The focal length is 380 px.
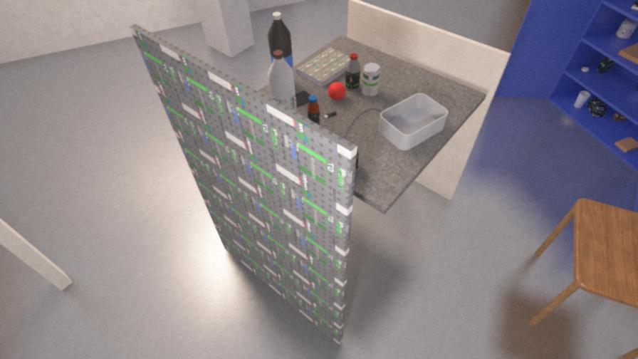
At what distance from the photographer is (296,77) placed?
166.5 centimetres

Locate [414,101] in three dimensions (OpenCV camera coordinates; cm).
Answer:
(37.1, -30.2, 147.8)

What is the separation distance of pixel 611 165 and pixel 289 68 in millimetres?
2193

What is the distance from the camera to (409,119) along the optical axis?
147.0 cm

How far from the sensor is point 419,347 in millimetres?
1692

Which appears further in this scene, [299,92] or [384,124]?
[299,92]

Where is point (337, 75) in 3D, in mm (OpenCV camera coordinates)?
(82, -449, 1655)

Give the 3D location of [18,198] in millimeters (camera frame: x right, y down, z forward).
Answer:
(-1796, 113, 2283)

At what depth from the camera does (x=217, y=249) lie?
202.9cm

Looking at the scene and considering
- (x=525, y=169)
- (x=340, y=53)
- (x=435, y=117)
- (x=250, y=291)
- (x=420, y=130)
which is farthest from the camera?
(x=525, y=169)

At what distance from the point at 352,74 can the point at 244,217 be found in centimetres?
70.5

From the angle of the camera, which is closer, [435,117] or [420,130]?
[420,130]

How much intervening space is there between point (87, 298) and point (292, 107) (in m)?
1.428

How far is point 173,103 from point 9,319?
1.481 metres

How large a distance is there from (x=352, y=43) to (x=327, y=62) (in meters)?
0.230

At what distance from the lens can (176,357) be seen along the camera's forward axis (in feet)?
5.533

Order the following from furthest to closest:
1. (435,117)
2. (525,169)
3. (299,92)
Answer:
(525,169) > (299,92) > (435,117)

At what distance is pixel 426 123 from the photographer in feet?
4.764

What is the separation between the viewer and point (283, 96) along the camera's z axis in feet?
4.306

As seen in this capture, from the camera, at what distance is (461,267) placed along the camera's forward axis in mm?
1932

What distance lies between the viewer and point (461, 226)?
208.9 centimetres

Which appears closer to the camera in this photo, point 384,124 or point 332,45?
point 384,124

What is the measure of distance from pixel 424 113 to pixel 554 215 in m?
1.186
